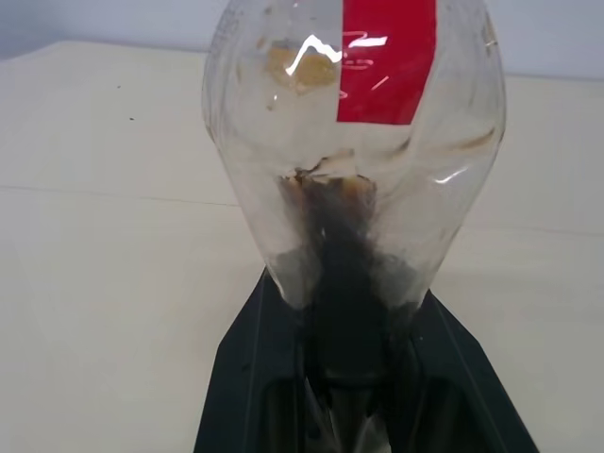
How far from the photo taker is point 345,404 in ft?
0.209

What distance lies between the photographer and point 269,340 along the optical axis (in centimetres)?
6.5

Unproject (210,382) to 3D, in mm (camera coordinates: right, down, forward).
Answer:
(-15, 25, 59)

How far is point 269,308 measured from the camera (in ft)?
0.234

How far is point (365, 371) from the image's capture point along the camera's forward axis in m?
0.063

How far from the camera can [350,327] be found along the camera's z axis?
6.6 centimetres

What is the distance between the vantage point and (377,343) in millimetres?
65

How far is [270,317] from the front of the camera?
6.9 cm

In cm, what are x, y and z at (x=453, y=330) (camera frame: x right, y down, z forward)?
(2.8, 1.9, 6.9)

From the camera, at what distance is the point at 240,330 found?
6.8cm

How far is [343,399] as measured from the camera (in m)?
0.063

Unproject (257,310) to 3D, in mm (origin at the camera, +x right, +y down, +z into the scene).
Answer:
(-9, 16, 71)
